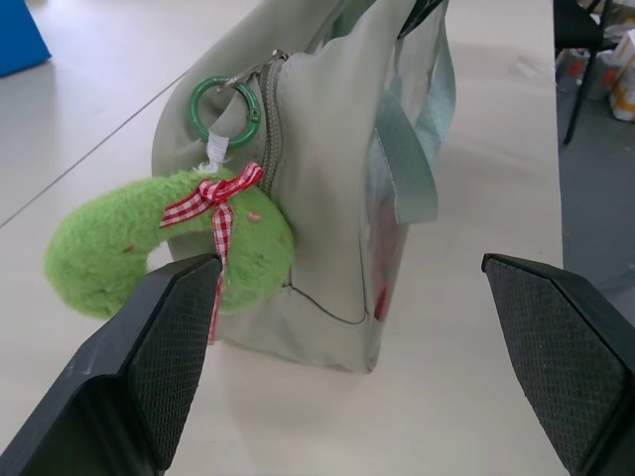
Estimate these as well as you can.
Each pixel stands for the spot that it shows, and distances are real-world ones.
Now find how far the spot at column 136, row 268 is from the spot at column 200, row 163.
approximately 37 mm
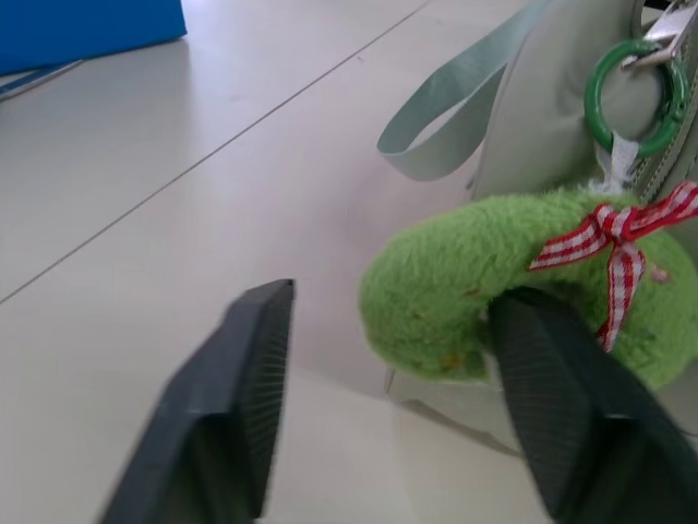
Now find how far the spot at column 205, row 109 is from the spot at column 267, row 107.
approximately 49 mm
